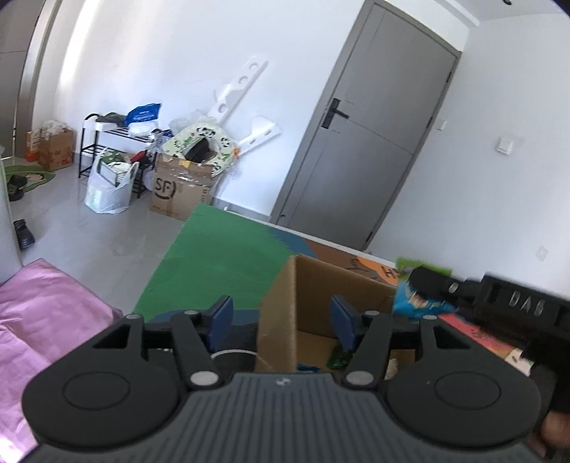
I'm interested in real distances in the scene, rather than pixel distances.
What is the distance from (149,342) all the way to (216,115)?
1.719 meters

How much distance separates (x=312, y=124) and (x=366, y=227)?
36.62 inches

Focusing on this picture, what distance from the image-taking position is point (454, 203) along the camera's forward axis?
1305mm

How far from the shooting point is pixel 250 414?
0.047 metres

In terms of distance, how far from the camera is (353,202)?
199.6 cm

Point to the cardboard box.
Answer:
[281, 306]

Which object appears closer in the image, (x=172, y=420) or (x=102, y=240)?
(x=172, y=420)

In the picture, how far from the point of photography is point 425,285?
149 mm

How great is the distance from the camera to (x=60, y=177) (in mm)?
1501

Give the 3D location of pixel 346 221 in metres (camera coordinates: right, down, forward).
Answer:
(0.505, -0.131, 2.081)

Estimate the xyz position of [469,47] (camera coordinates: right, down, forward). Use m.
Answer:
(1.431, -1.461, 1.242)

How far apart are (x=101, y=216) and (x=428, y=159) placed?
2246 millimetres

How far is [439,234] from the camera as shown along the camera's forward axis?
1.374 m

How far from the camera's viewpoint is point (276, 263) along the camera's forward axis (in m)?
0.419

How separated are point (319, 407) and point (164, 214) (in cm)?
180.7

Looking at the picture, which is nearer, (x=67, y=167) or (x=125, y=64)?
(x=125, y=64)

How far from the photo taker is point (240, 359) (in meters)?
0.236

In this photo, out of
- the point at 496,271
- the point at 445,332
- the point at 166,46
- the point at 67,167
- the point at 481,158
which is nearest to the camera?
the point at 445,332
